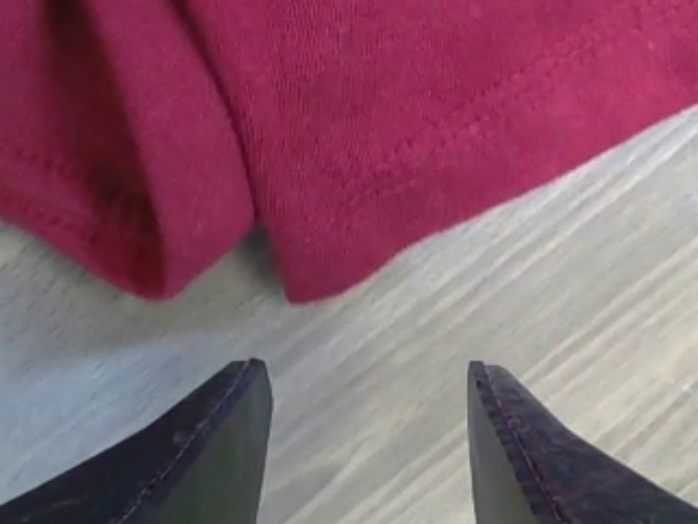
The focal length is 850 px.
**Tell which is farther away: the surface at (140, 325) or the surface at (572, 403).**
the surface at (572, 403)

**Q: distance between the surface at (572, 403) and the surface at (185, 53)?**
~5.0 inches

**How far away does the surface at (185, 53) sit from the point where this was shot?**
~5.1 inches

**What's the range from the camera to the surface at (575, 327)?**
~7.6 inches

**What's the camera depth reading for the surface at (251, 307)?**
~6.5 inches

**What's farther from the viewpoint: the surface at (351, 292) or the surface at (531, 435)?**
the surface at (351, 292)

